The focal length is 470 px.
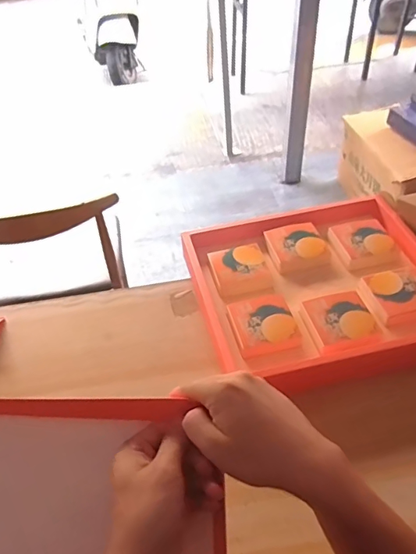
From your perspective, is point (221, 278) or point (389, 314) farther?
point (221, 278)

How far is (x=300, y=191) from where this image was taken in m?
2.44

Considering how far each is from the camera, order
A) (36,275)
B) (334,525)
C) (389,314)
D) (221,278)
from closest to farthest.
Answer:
(334,525) < (389,314) < (221,278) < (36,275)

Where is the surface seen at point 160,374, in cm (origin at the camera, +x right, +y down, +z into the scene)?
(-7.2, 14.7, 68.6)

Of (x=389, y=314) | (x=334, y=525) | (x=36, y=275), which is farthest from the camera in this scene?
(x=36, y=275)

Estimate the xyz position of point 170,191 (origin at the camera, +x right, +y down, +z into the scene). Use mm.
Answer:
(-199, -430, 2456)

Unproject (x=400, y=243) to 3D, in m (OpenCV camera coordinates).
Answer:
(0.312, -0.051, 0.795)

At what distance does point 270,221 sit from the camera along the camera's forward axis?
807 millimetres

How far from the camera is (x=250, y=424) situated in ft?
1.18

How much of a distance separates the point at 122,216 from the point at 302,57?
1019mm

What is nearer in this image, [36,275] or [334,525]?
[334,525]

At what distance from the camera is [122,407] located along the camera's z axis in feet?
1.35

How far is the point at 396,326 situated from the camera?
667 millimetres

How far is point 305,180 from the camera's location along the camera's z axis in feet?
8.00

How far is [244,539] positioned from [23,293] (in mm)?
1053

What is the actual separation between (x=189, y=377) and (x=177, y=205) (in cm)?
176.4

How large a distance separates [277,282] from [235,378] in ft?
1.29

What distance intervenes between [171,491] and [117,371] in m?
0.37

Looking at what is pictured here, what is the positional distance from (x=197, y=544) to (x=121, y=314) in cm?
42.3

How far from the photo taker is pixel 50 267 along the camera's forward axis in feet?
4.54

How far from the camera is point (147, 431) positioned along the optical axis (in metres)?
0.40

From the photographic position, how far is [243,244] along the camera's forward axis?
2.649 feet

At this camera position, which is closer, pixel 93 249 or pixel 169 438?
pixel 169 438
